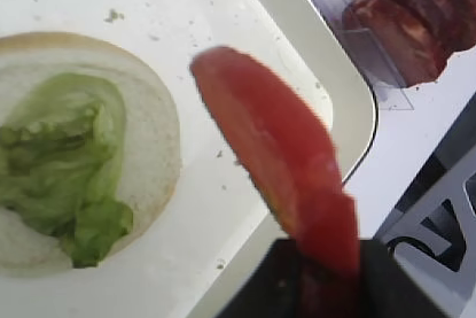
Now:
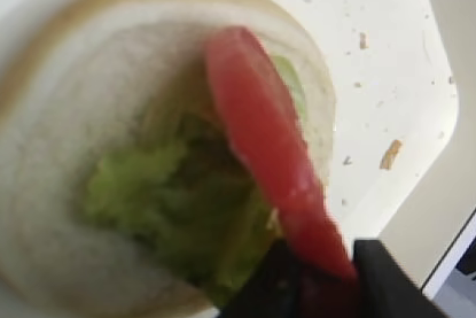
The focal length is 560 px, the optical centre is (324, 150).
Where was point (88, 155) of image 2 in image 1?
out of view
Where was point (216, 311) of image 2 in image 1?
[115, 271]
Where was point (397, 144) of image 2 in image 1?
hidden
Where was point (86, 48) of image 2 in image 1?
out of view
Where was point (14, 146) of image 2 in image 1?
out of view
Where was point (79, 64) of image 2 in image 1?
out of view
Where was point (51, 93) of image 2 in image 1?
out of view
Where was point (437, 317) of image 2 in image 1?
on the gripper
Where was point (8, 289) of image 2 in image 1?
out of view
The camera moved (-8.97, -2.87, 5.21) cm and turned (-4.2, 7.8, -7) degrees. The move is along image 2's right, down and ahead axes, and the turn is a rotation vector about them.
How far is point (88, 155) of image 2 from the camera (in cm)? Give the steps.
In image 1: out of view, so can't triangulate
Depth ≈ 11.6 cm
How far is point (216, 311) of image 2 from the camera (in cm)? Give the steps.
In image 1: (115, 271)
Lens distortion: small
Without the rotation = (115, 271) rotated by (4.2, -7.8, 7) degrees = (14, 203)
Shift in x = 14 - 216 = -202 px
Pixels from centre = 14 - 324 = -310 px
Depth = (focal length × move right - pixels from centre × move ahead) / shift = (560 × (-8.97) - (-310) × 5.21) / (-202) = (-5023.2 - (-1615.1)) / (-202) = -3408.1 / (-202) = 16.9 cm
